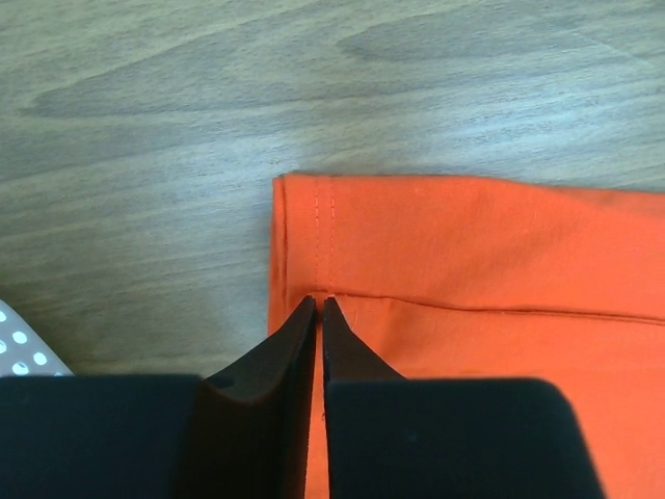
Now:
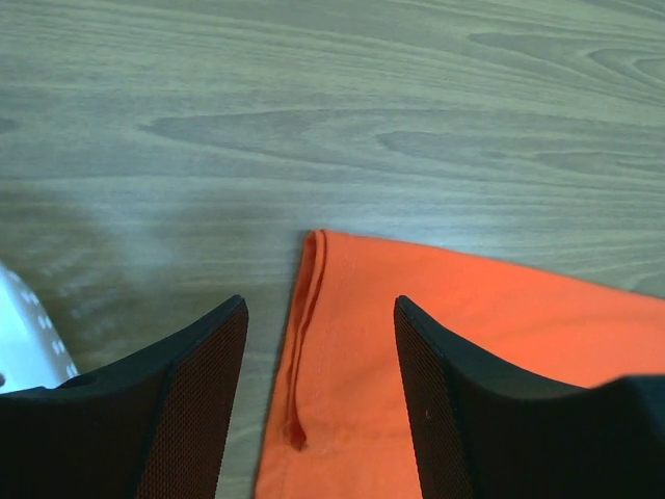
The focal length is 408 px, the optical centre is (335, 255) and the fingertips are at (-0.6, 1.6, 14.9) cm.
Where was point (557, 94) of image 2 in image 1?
out of view
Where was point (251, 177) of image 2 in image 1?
[172, 147]
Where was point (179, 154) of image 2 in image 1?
[77, 136]
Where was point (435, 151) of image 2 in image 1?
[444, 43]
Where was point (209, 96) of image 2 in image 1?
[89, 46]
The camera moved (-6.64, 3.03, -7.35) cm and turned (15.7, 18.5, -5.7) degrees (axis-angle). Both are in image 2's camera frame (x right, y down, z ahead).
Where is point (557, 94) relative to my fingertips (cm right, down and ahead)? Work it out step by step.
In image 1: out of view, so can't triangulate
Depth ≈ 27.4 cm
Right of the camera ≈ 15.1 cm
Down from the camera ≈ -11.0 cm
Offset = (right, down, depth) − fingertips = (15.1, -11.0, 27.4) − (-0.6, 1.6, 14.9) = (15.7, -12.6, 12.5) cm
Between the fingers? no
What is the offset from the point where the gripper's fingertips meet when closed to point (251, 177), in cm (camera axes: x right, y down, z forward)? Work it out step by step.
In image 1: (172, 147)
Lens distortion: small
Corrected for the turn = (172, 147) rotated by (-15.7, -18.5, 5.7) degrees = (10, 227)
Disparity in x = 10 − 251 = -241 px
Pixels from centre = 10 − 335 = -325 px
Depth = (focal length × move right − pixels from centre × move ahead) / disparity = (408 × (-6.64) − (-325) × (-7.35)) / (-241) = (-2709.12 − 2388.75) / (-241) = -5097.87 / (-241) = 21.2 cm
Right of the camera = (x − centre x) × depth / focal length = (251 − 335) × 21.2 / 408 = -4.4 cm
Down from the camera = (y − centre y) × depth / focal length = (177 − 255) × 21.2 / 408 = -4.1 cm
Offset = (right, down, depth) − fingertips = (-4.4, -4.1, 21.2) − (-0.6, 1.6, 14.9) = (-3.8, -5.7, 6.3) cm
Between the fingers? no
